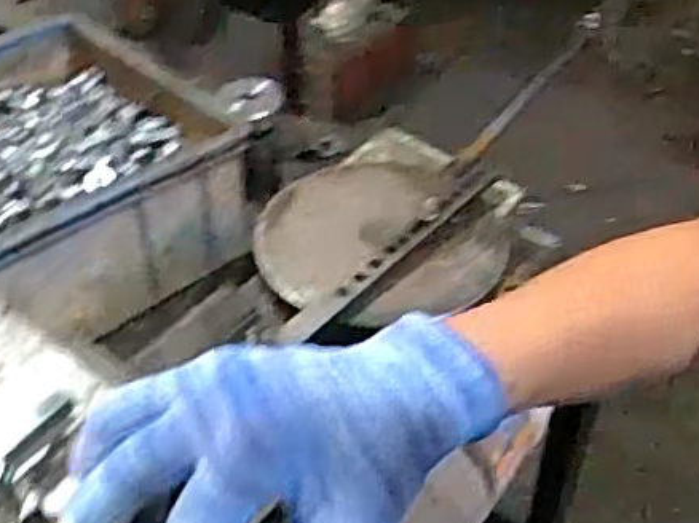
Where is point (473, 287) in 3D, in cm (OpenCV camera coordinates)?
(9.1, 1.9, 65.1)

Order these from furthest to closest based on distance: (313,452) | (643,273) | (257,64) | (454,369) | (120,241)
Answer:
(257,64), (120,241), (643,273), (454,369), (313,452)

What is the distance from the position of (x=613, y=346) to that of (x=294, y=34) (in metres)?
2.11

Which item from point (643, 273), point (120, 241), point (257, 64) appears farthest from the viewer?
point (257, 64)

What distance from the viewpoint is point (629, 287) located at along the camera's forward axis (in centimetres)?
39.5

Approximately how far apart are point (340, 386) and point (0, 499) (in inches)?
7.54

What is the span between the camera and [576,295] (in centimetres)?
38.9

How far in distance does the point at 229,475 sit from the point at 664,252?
0.25 metres

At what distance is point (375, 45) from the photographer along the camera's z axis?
2.46 m

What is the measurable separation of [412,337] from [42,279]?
1.597ft

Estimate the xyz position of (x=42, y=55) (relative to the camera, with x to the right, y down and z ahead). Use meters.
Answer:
(-0.317, -0.214, 0.936)

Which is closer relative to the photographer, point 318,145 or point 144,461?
point 144,461

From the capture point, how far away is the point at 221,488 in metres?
0.29

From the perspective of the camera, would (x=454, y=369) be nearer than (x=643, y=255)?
Yes

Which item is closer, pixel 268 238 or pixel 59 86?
pixel 268 238

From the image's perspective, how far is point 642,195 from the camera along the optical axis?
205.0cm

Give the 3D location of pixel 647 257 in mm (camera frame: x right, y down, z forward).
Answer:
(141, -2, 419)

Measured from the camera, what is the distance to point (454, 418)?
329 mm

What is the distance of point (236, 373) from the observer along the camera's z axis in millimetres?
298

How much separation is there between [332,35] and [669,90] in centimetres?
102.7

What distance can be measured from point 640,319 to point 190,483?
0.21 meters

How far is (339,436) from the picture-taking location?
0.30 metres

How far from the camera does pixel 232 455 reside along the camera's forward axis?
0.29 m
